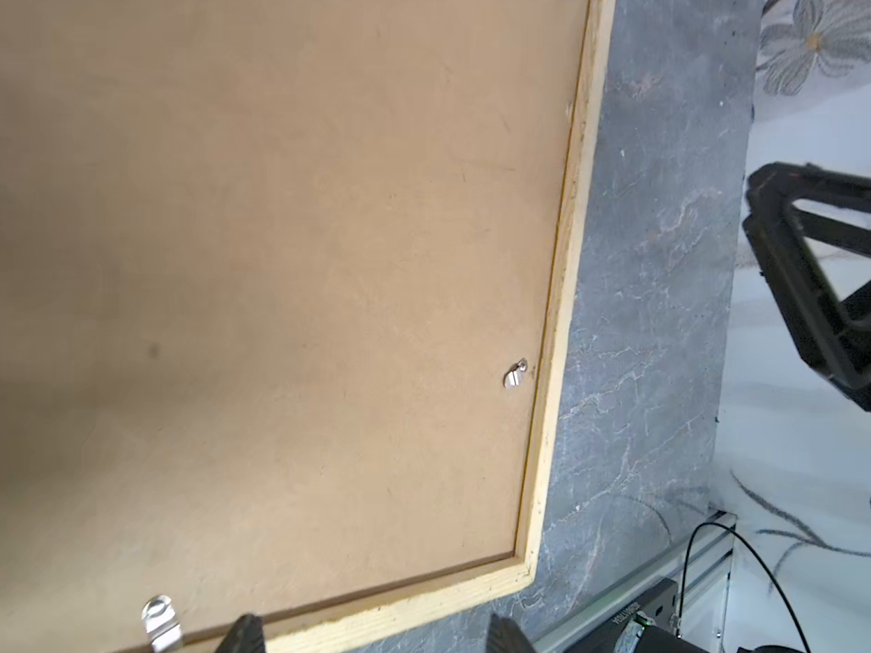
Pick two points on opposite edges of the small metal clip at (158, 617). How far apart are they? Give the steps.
Actual span ≈ 1.6 cm
Opposite edges: (152, 598), (169, 648)
Span in pixels = √((169 - 152)² + (648 - 598)²) = 53 px
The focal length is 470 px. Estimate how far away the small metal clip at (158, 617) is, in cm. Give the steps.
Depth = focal length · actual span / span in pixels = 470 · 1.6 / 53 = 14.2 cm
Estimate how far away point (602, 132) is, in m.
0.30
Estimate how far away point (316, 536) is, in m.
0.18
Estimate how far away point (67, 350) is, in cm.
12.4
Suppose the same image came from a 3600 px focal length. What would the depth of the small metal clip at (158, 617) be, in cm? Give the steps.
Depth = focal length · actual span / span in pixels = 3600 · 1.6 / 53 = 108.7 cm
